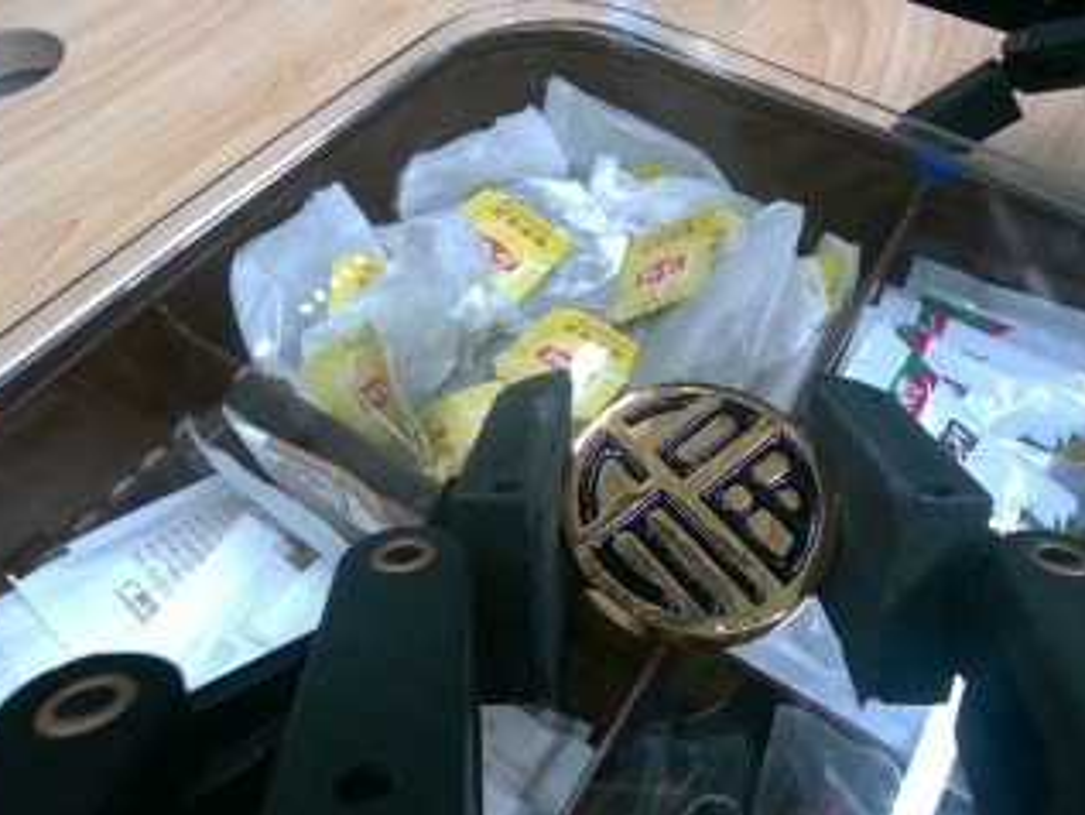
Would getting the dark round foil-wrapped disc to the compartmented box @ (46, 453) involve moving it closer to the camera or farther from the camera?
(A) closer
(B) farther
B
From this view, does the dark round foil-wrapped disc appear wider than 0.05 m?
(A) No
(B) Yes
A
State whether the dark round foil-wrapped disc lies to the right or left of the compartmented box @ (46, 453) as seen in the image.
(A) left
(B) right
B
